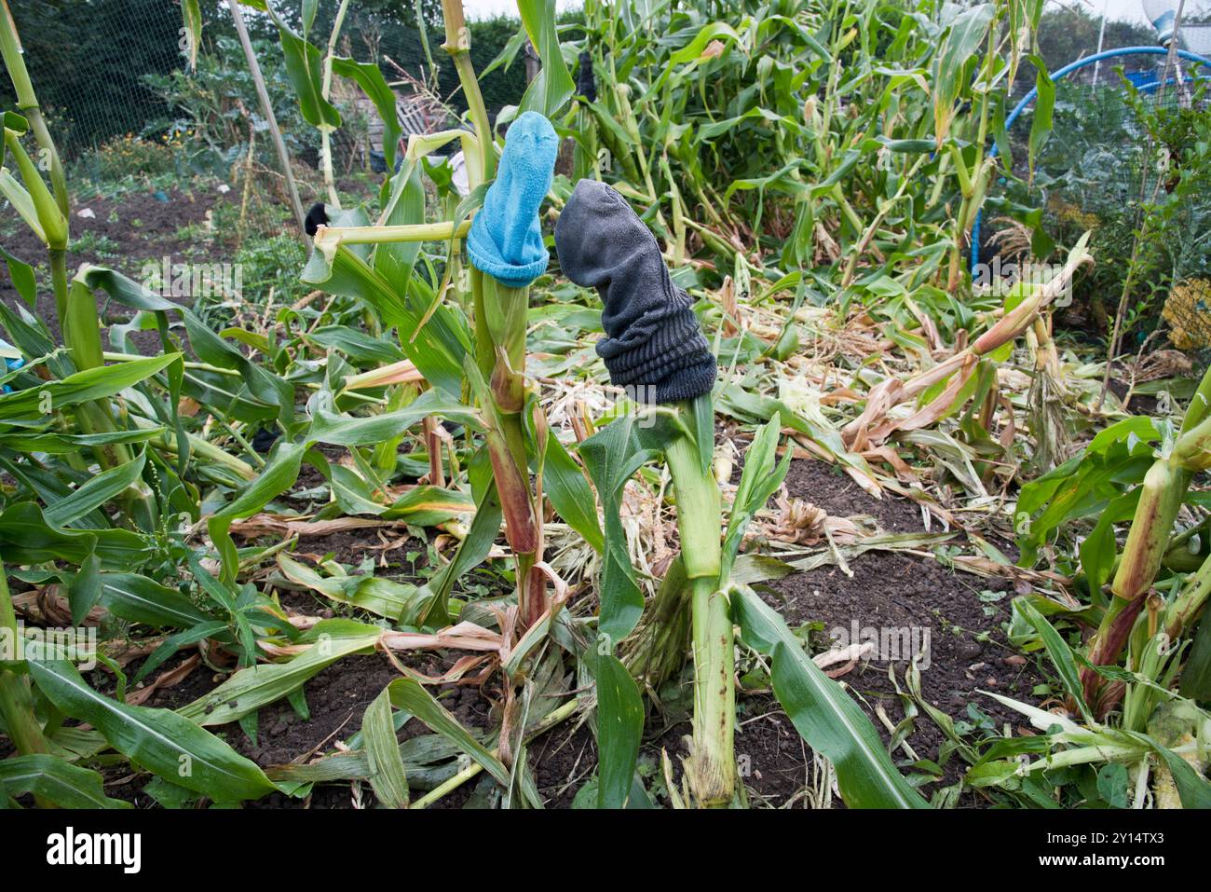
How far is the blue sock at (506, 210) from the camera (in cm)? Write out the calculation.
Opposite edges: (526, 111), (511, 287)
Real size ≈ 20.1 cm
Size in the image = √((526 - 511)² + (287 - 111)²) = 177 px
Focal length ≈ 720 px
Depth = focal length × real size / size in the image = 720 × 20.1 / 177 = 81.8 cm
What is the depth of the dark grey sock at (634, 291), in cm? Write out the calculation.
Opposite edges: (581, 180), (676, 402)
Real size ≈ 30.1 cm
Size in the image = √((676 - 581)² + (402 - 180)²) = 241 px
Depth = focal length × real size / size in the image = 720 × 30.1 / 241 = 89.9 cm
